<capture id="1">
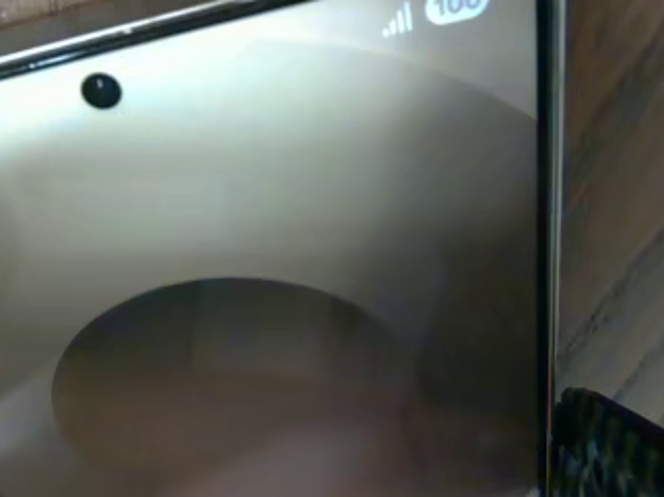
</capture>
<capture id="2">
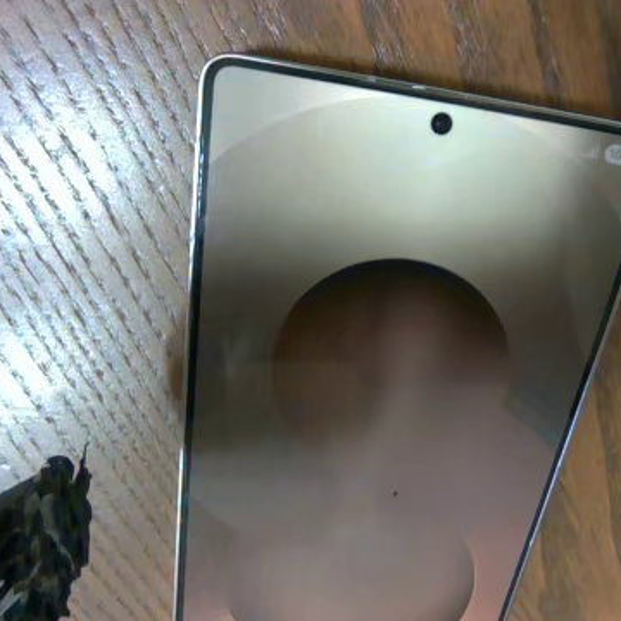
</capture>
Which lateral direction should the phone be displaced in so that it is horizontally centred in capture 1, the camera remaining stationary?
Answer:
right
